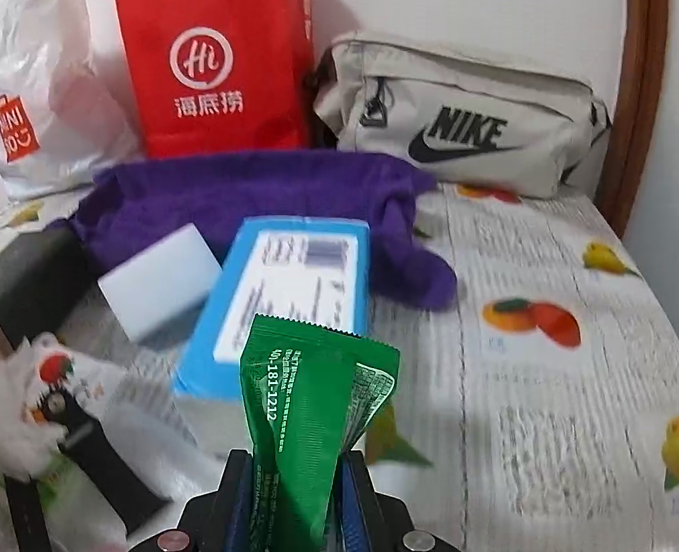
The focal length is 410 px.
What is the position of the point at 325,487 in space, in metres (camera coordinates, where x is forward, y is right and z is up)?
(0.095, -0.003, -0.053)

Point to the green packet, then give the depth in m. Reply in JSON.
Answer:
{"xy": [308, 438], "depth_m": 0.104}

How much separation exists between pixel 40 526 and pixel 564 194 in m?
0.656

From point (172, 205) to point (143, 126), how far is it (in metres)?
0.188

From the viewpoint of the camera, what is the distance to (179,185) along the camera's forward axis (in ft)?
1.541

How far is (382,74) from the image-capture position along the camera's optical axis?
454 mm

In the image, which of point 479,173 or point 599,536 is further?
point 479,173

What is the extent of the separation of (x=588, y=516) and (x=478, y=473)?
7.3 centimetres

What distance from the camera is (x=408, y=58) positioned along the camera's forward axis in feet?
1.453

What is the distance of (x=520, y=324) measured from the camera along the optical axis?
0.964 ft

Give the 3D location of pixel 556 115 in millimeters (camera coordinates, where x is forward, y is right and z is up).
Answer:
(441, 271, 211)

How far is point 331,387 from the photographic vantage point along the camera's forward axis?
0.117 metres

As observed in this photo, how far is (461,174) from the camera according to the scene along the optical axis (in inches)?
19.08

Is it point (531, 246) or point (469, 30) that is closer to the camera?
point (531, 246)

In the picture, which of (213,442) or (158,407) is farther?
(158,407)

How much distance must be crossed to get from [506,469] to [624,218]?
58.9 cm

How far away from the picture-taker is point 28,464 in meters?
0.146

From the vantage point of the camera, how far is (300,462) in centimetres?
10.0
